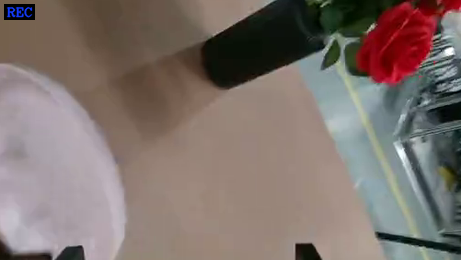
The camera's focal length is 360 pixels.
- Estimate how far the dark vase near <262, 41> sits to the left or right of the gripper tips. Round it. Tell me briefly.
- 8 centimeters to the right, roughly.
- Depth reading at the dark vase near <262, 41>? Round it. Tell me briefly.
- Somewhere near 52 centimeters.
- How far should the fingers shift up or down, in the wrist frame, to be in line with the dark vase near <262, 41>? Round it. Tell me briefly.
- Move 13 centimeters up.
